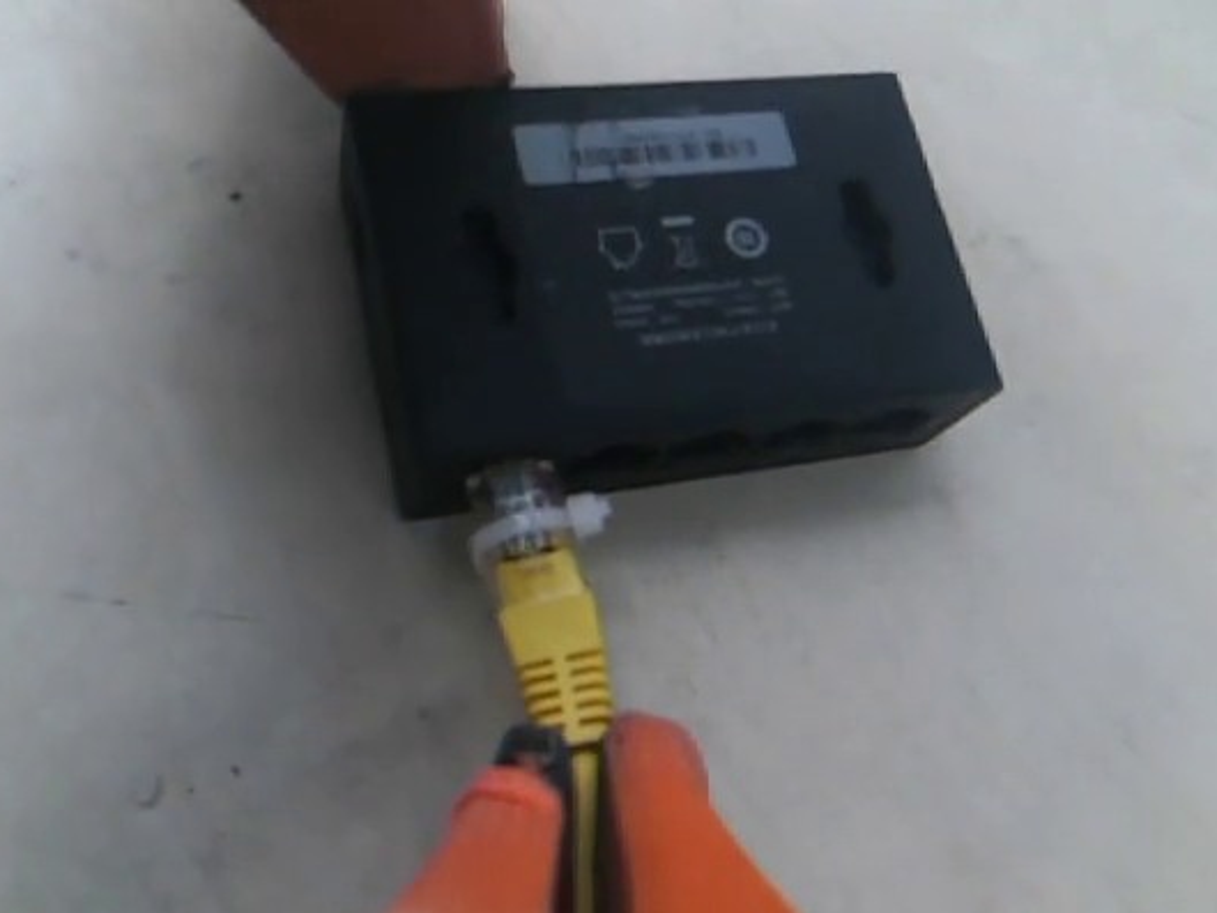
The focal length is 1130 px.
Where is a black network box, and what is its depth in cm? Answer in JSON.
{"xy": [647, 286], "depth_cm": 14.9}
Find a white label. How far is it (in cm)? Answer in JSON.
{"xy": [601, 150], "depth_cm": 15.5}
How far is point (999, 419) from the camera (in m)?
0.184
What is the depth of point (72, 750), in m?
0.136
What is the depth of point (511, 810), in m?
0.094
